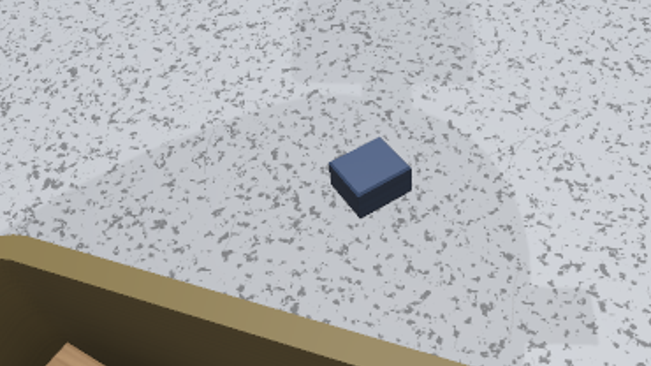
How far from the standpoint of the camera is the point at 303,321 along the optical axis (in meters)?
0.156

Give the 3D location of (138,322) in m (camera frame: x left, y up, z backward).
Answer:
(0.046, -0.035, -0.176)

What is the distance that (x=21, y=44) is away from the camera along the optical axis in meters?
0.341

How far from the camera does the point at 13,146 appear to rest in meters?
0.295

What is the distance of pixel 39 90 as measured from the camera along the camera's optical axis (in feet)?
1.041

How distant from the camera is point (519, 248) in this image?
9.28 inches

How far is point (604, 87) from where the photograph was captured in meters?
0.283

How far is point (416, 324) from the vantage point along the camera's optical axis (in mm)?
221

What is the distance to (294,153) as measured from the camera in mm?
276

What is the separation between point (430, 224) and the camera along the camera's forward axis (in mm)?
247

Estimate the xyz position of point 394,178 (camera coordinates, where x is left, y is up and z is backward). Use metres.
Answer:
(-0.025, 0.001, -0.246)
